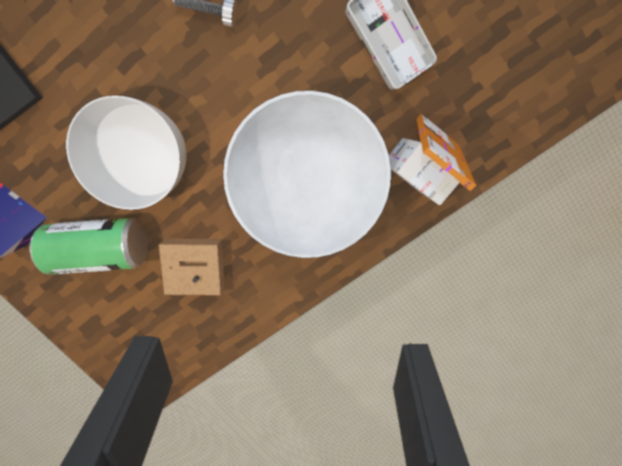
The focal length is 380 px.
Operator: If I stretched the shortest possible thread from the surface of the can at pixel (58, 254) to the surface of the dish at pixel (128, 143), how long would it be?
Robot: 0.8 inches
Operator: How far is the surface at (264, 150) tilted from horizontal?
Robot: 41°
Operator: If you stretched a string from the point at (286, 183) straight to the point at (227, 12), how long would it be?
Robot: 8.1 inches
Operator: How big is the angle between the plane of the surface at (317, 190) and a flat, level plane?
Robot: 0°
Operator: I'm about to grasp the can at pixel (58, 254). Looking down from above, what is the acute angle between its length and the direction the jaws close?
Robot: 5°
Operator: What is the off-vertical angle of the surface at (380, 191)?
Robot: 18°
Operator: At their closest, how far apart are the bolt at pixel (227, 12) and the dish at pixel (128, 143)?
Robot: 4.5 inches
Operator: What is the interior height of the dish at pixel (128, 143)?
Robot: 1.9 inches
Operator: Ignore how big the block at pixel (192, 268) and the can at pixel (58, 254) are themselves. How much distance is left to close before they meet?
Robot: 0.9 inches
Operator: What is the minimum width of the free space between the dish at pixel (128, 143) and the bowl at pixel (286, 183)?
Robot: 2.3 inches
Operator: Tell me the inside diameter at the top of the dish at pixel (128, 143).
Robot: 5.0 inches
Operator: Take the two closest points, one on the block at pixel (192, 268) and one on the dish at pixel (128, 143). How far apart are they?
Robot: 2.3 inches
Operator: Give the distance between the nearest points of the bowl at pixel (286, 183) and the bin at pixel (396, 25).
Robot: 2.5 inches
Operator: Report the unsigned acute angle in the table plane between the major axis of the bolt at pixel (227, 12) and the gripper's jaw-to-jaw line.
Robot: 11°
